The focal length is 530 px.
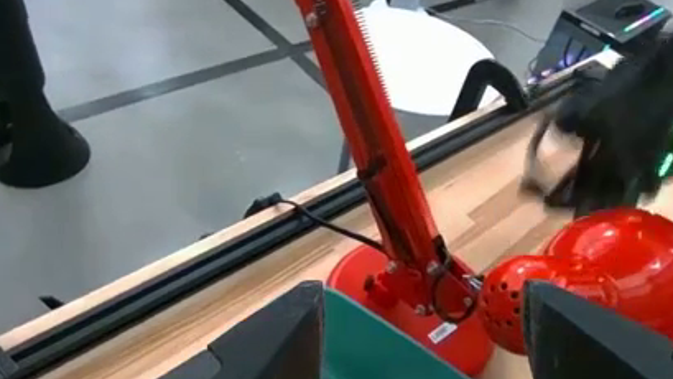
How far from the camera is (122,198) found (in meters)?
1.694

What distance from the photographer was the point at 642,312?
0.286 m

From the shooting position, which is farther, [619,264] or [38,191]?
[38,191]

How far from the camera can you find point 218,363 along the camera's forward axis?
0.228 ft

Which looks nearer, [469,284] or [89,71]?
[469,284]

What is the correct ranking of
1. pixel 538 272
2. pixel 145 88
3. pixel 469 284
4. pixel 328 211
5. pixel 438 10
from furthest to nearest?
1. pixel 438 10
2. pixel 145 88
3. pixel 328 211
4. pixel 469 284
5. pixel 538 272

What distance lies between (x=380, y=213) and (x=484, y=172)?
0.883 feet

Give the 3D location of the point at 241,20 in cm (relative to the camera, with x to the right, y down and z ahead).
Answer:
(-43.2, -77.5, 253.7)

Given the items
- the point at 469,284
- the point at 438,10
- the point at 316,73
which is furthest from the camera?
the point at 438,10

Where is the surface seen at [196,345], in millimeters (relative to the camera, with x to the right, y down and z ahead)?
(-106, 120, 413)

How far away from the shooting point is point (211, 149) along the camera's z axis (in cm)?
190.4

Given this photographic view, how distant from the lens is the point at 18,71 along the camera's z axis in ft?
4.813

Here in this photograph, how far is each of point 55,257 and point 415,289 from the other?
140.4 cm

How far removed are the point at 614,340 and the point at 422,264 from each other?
298mm

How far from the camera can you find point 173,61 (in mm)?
2237

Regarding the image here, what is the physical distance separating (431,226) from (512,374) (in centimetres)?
16.5

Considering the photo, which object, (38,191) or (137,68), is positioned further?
(137,68)

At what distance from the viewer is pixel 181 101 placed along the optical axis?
2.064m

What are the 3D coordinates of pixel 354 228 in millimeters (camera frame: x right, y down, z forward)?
(19, 38, 517)

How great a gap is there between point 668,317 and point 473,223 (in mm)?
265

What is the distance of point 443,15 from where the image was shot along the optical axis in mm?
3055

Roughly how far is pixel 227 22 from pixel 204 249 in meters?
2.237

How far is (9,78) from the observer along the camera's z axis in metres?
1.468
